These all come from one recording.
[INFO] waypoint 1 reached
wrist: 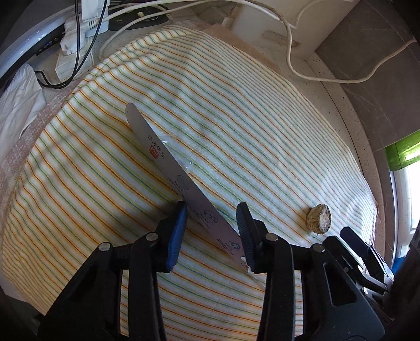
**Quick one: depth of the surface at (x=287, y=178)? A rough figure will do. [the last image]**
Around 7 inches.

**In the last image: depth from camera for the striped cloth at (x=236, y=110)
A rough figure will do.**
Around 7 inches.

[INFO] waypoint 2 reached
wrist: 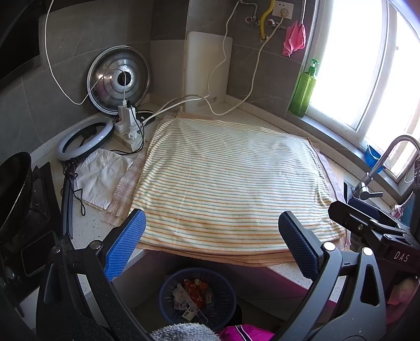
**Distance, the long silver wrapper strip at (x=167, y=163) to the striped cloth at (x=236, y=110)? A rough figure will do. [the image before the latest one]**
Around 4 inches.

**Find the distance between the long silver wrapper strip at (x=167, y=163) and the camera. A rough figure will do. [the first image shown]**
Around 4 inches.

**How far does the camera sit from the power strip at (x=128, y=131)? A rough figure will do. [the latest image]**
Around 18 inches.

